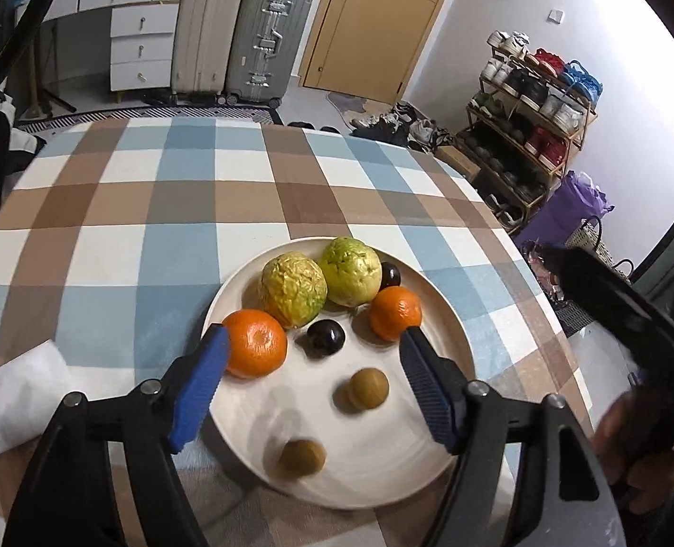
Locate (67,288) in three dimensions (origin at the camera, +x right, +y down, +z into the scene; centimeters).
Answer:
(-23.1, 1.9, 17.1)

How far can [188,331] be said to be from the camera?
0.661ft

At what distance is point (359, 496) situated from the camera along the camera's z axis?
0.15 meters

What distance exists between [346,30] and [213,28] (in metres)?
1.40

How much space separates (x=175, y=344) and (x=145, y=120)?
0.38 metres

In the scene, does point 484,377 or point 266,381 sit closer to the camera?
point 266,381

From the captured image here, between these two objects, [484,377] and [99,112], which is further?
[99,112]

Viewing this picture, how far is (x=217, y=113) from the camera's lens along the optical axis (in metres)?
1.57

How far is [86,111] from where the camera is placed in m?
1.14

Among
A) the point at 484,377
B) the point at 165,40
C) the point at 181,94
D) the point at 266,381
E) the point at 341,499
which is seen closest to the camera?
the point at 341,499

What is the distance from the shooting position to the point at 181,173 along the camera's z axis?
0.30 meters

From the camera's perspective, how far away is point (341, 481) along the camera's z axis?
0.17 m

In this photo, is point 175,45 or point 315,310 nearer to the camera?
point 315,310

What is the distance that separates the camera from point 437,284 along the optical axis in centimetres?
33.3

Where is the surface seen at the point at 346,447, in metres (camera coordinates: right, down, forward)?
(0.009, 0.128, 0.188)

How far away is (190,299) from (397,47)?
3184 mm

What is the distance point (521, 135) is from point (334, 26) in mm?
1925

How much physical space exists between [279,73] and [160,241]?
6.557ft

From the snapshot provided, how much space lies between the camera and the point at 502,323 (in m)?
0.33

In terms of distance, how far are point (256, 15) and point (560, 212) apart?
2.15 m

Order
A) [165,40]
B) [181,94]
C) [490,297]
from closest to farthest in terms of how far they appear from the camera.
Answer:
[490,297] < [165,40] < [181,94]

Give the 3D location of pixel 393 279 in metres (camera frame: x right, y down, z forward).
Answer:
(0.051, 0.006, 0.263)

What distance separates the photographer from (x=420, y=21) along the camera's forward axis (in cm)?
203.4
